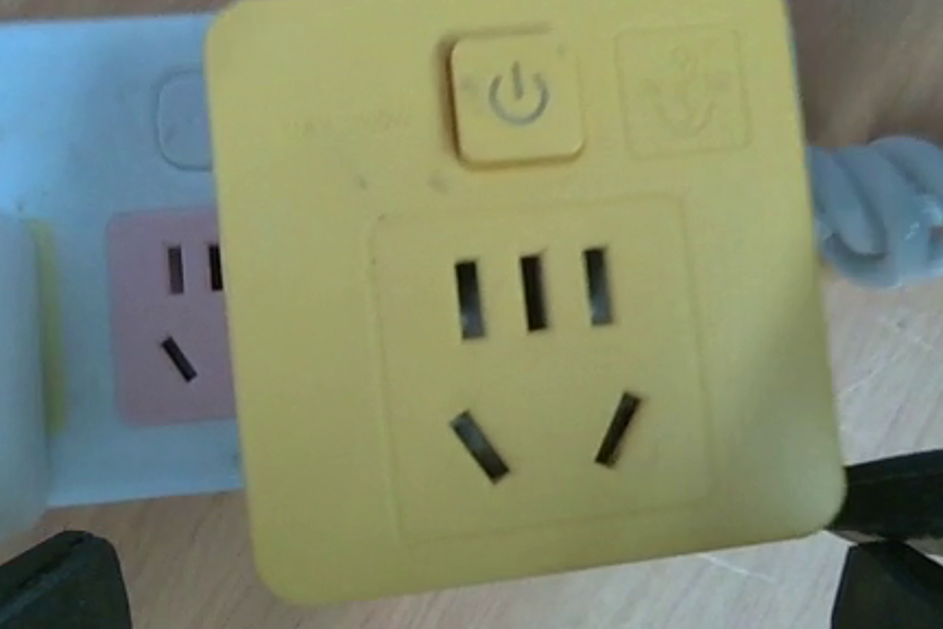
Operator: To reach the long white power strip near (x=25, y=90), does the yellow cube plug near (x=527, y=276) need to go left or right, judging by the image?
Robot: left
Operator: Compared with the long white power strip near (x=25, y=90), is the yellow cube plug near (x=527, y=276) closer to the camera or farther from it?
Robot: closer
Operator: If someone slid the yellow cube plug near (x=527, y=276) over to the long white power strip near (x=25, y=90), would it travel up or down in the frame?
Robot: up
